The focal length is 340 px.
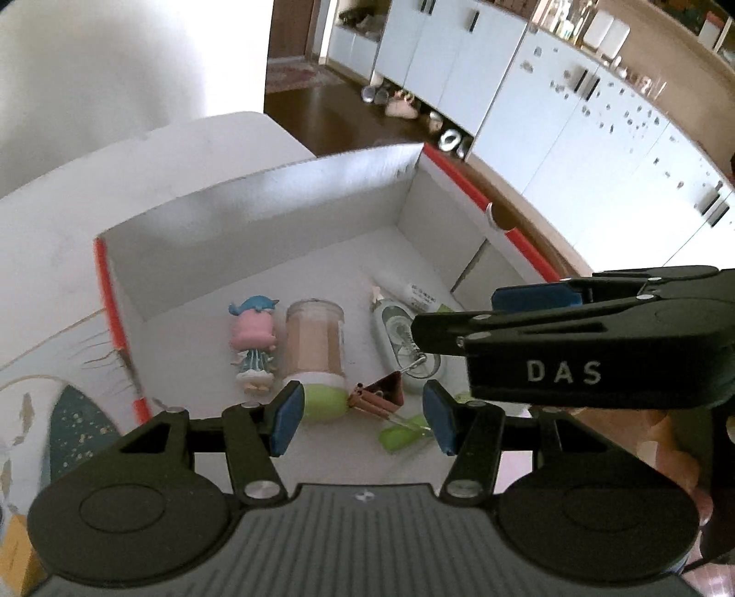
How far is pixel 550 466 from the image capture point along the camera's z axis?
61mm

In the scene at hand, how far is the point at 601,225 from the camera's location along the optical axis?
4.401ft

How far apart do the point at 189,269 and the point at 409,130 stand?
6.859 ft

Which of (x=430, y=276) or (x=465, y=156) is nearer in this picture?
(x=430, y=276)

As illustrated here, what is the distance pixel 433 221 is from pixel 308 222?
11.3cm

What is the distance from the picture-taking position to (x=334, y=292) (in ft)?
0.976

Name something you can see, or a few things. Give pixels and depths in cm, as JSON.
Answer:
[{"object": "pink binder clip", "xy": [384, 393], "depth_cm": 21.2}, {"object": "red box", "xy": [404, 206], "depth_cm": 33.2}]

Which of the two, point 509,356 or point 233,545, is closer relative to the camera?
point 233,545

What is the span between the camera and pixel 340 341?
234mm

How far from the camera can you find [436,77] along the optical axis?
5.521 ft

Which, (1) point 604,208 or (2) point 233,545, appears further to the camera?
(1) point 604,208

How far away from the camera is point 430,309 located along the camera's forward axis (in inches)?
11.42

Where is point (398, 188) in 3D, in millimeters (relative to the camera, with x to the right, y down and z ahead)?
(31, -110, 309)

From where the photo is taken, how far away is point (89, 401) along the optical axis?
0.197 metres

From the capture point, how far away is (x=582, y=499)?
47mm

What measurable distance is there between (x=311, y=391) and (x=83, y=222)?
0.322 metres

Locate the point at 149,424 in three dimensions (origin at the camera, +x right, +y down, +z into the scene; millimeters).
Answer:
(-62, 34, 80)

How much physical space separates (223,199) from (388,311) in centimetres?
15.5
